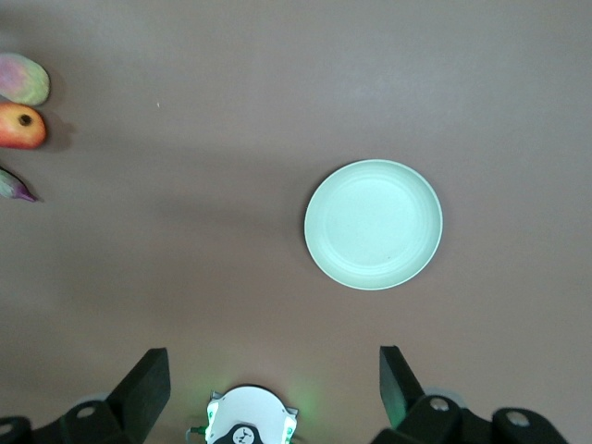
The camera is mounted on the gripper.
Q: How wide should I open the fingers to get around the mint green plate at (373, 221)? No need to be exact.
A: around 22 centimeters
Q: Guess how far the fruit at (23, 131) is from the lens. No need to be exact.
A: around 58 centimeters
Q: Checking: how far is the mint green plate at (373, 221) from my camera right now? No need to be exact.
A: around 60 centimeters
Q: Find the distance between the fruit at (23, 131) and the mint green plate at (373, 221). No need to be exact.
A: around 60 centimeters
